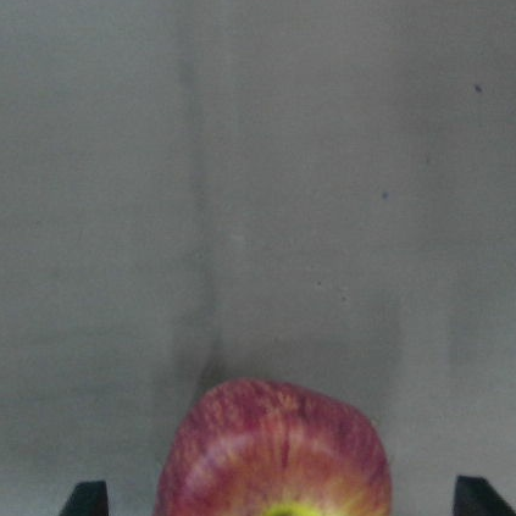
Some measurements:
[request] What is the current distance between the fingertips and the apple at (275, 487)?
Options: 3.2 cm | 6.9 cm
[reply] 3.2 cm
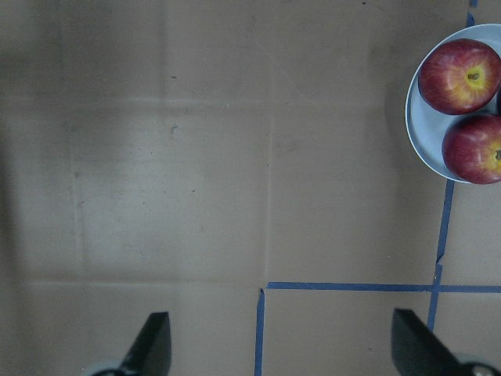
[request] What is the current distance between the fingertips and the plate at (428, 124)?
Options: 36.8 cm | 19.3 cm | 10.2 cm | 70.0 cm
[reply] 36.8 cm
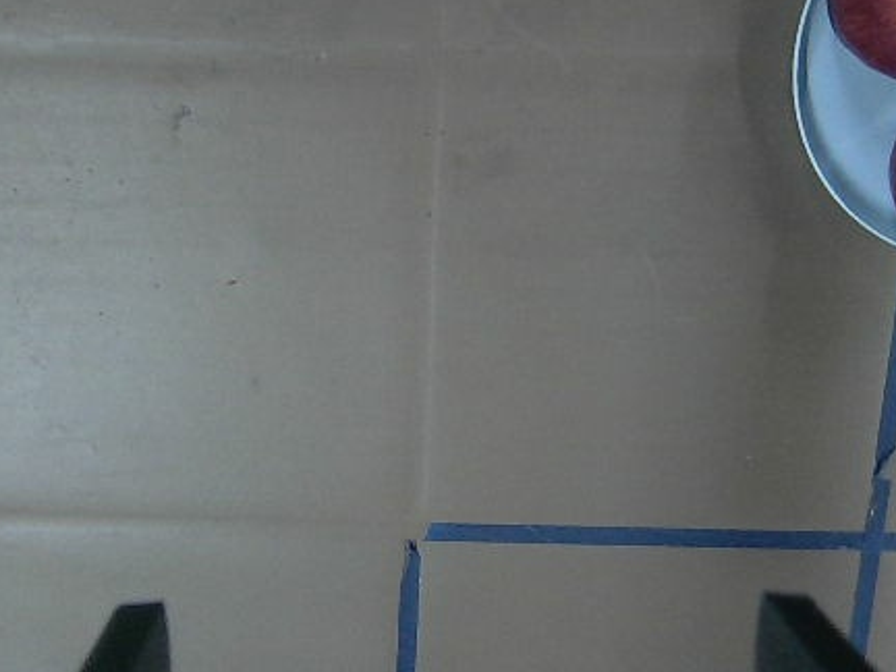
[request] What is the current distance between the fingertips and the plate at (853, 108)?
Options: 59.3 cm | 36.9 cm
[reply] 36.9 cm
